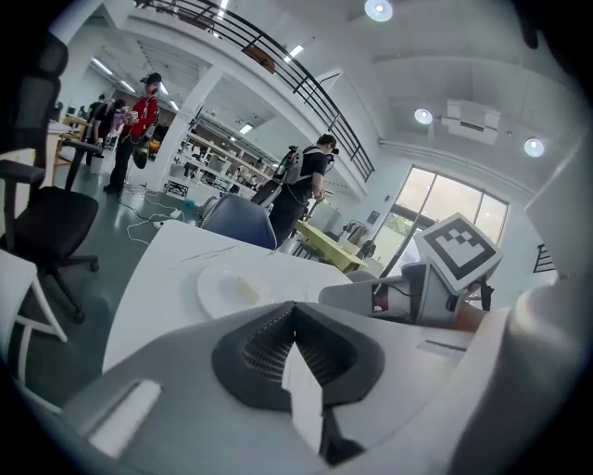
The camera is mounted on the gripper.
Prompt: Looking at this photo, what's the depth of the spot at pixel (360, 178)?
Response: 4.00 m

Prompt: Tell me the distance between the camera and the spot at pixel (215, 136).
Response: 4.55 m

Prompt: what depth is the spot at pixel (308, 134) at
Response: 2.55 m

